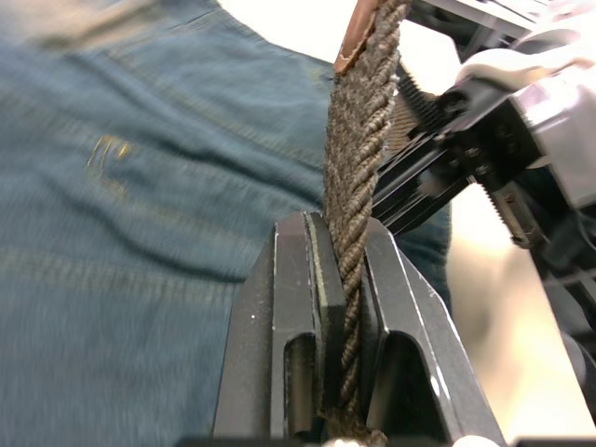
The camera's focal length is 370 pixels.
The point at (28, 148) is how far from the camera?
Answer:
Around 20 cm
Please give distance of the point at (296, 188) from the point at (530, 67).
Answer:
Around 14 cm
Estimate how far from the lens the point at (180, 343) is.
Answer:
Around 16 cm
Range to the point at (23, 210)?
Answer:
Around 18 cm
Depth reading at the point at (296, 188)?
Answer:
Around 24 cm
